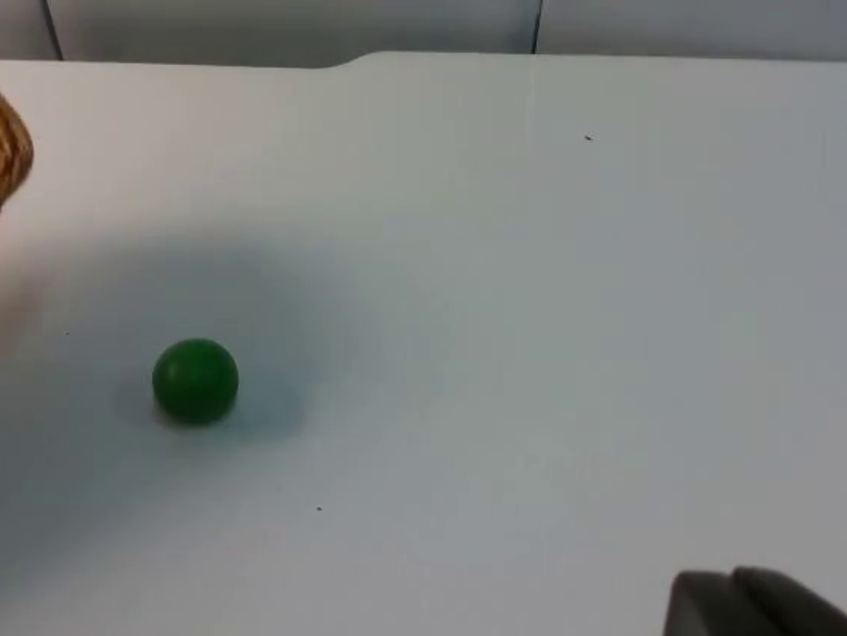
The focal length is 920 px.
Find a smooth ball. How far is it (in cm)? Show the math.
Position in the image: (196, 374)
Opposite edges: (152, 382), (237, 382)
Size in pixels = 237 - 152 = 85 px
Physical size ≈ 4.4 cm
Distance from the camera = focal length × physical size / size in pixels = 920 × 4.4 / 85 = 47.6 cm
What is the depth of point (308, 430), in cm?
49.5
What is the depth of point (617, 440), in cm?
49.1
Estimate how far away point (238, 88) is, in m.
0.724
